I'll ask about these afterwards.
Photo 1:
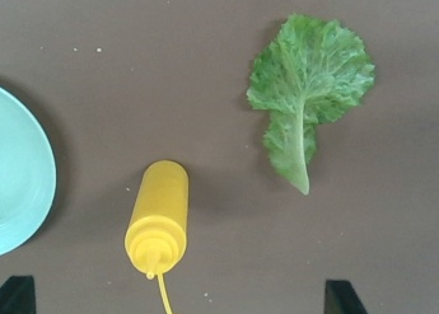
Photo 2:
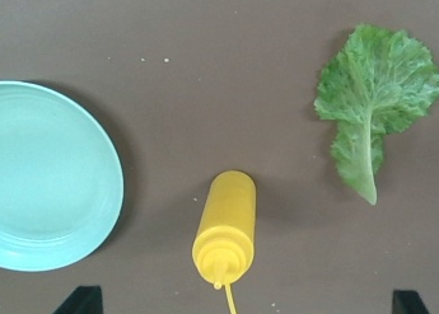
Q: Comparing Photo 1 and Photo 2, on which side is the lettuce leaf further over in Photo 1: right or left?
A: left
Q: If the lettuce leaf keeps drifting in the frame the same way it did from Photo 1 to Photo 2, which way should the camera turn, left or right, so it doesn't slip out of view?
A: right
